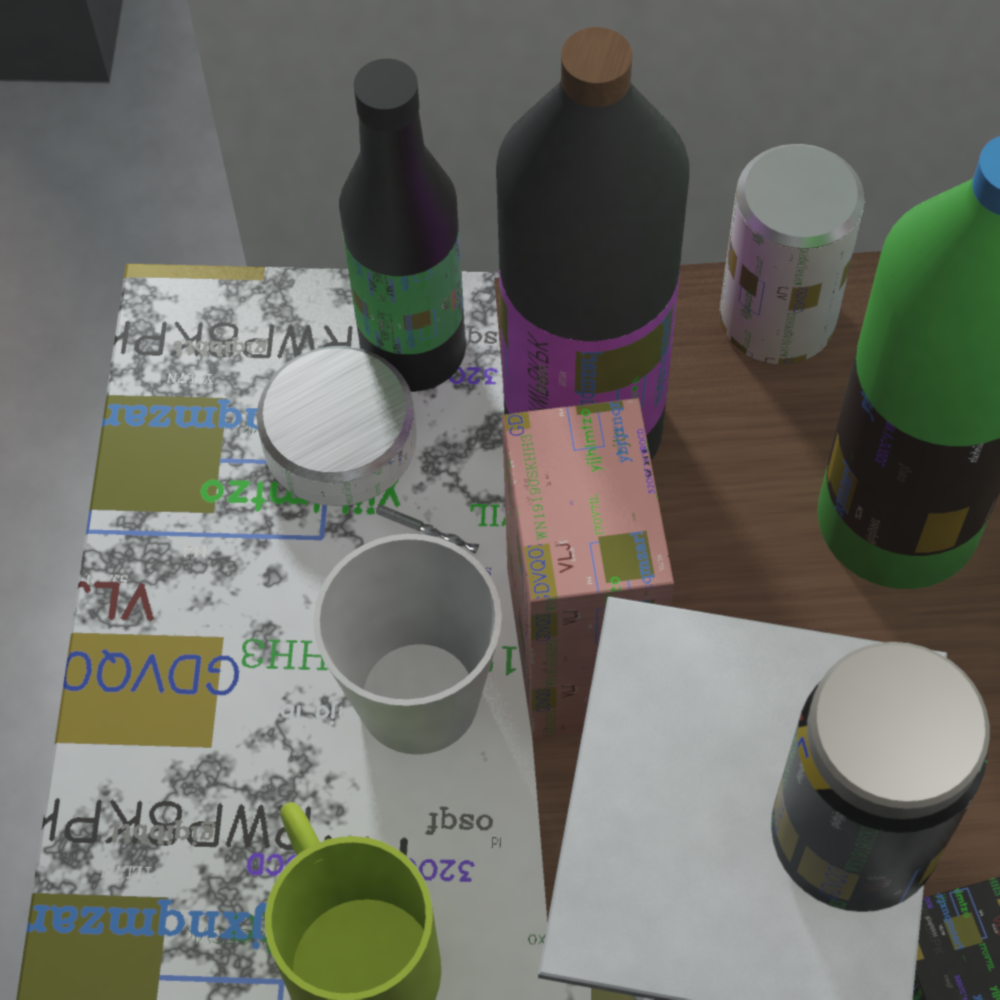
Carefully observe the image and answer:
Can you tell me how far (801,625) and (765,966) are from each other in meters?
0.304

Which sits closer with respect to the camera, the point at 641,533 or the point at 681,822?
the point at 681,822

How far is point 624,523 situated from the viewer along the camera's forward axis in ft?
3.038

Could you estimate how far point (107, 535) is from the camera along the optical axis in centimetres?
111.7

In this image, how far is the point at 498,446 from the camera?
113.8 centimetres

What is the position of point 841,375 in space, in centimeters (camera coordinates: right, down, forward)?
(19.1, -7.0, 115.5)

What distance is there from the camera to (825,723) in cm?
72.5

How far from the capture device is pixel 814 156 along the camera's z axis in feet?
3.526

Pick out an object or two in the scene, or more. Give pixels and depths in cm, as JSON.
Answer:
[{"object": "cup", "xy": [410, 638], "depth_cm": 107.3}, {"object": "jar", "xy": [879, 775], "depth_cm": 71.6}]

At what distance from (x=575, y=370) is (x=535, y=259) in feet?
0.283

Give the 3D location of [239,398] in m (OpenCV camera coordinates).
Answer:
(-0.146, -0.057, 1.155)

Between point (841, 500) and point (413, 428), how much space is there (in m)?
0.232

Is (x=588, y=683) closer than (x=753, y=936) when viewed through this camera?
No

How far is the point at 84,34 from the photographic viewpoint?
7.472 ft

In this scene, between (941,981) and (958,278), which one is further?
(941,981)

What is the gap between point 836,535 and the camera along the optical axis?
108.6 centimetres

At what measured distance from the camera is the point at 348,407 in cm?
111.1

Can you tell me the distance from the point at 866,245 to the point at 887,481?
0.675m
